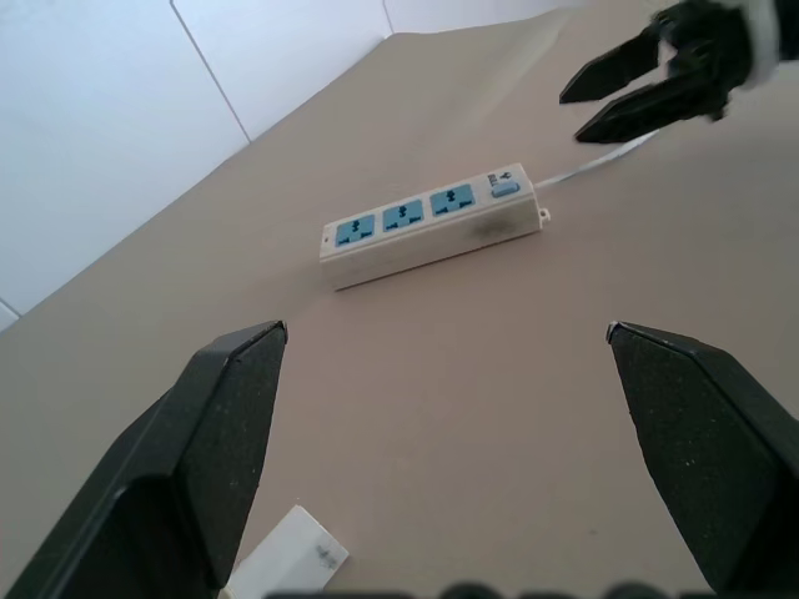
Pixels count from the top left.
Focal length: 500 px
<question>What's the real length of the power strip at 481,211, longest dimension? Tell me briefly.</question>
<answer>Tip to tip, the power strip at 481,211 measures about 17.5 cm.</answer>
